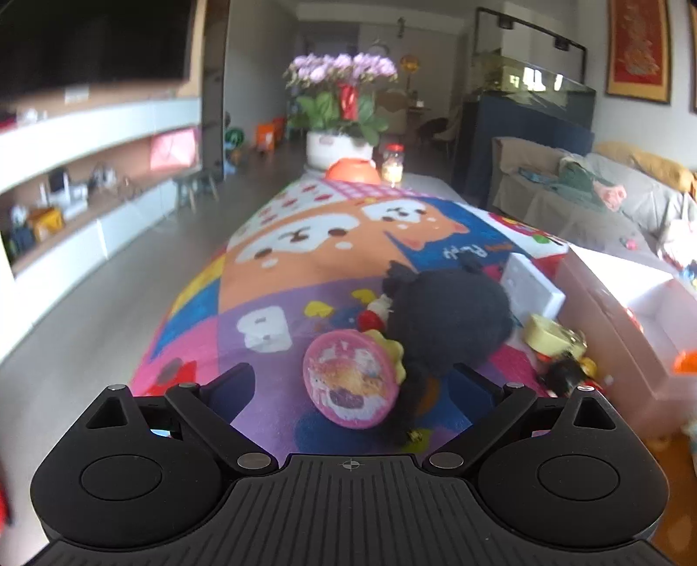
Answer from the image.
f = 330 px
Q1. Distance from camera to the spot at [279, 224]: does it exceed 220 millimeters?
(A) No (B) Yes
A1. B

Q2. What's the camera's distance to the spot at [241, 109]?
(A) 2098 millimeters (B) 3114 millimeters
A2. B

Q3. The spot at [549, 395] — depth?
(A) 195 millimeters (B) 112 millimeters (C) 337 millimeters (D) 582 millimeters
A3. A

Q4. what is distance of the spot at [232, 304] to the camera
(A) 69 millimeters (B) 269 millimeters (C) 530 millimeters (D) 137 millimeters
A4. B

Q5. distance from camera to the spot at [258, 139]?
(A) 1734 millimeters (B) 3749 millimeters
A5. B

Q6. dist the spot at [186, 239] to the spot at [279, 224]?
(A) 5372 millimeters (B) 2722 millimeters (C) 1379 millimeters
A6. C

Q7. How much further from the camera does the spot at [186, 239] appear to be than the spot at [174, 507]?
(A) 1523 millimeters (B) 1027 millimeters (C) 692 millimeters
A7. A

